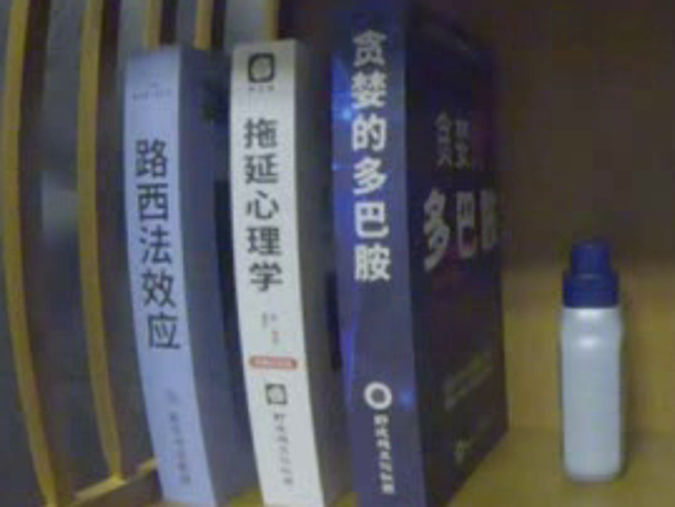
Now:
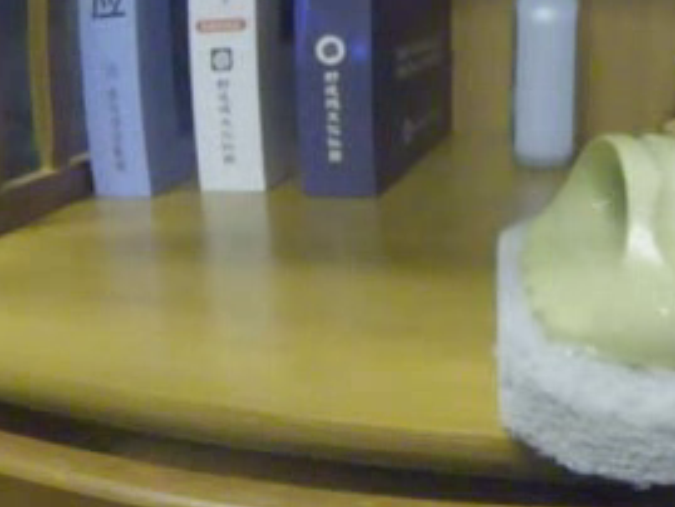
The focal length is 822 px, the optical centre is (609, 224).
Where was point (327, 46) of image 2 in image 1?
[375, 392]
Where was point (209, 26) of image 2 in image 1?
[262, 362]
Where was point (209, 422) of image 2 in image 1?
out of view
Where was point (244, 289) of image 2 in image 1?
out of view
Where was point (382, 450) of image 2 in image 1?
out of view
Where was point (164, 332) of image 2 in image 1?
out of view
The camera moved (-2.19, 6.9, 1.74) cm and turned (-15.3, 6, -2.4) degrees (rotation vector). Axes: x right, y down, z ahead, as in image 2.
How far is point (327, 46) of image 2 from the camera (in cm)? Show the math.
Match in image 1: (375, 392)
Lens distortion: too large to triangulate
Depth by eye: about 32.2 cm
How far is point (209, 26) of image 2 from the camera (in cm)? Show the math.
Match in image 1: (262, 362)
Lens distortion: too large to triangulate
Depth by eye: about 31.8 cm
